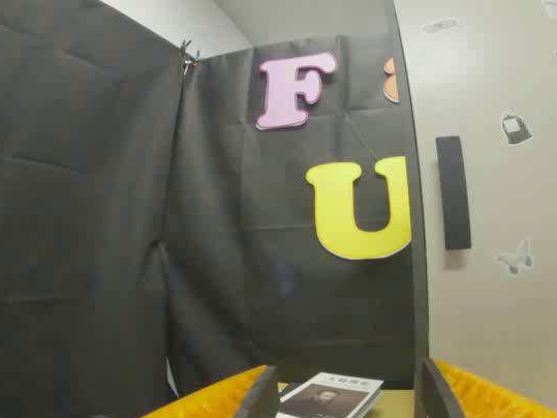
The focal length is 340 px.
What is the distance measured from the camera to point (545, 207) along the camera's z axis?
0.307m

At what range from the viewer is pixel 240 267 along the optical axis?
107.6 centimetres

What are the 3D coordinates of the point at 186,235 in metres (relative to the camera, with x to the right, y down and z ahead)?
(-0.324, 0.102, 1.121)

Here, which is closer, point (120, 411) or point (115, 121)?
point (120, 411)

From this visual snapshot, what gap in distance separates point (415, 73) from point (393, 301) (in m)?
0.730

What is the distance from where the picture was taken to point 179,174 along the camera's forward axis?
116.9cm

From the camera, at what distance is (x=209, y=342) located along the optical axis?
41.90 inches

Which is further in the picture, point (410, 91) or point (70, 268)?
point (70, 268)

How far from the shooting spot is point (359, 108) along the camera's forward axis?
3.474 ft

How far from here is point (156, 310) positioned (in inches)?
41.25

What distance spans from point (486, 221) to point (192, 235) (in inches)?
37.47

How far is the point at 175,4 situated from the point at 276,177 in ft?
5.402

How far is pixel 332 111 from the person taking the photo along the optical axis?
1.084 m

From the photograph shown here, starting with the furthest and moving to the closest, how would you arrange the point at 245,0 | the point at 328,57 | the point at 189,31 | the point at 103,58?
the point at 245,0 → the point at 189,31 → the point at 328,57 → the point at 103,58

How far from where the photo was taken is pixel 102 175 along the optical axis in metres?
0.946

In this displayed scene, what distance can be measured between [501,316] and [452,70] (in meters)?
0.392

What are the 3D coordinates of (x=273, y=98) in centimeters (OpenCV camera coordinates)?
(-3.3, -45.7, 115.9)

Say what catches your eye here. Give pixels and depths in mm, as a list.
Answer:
- black vertical handle (452, 192): 335 mm
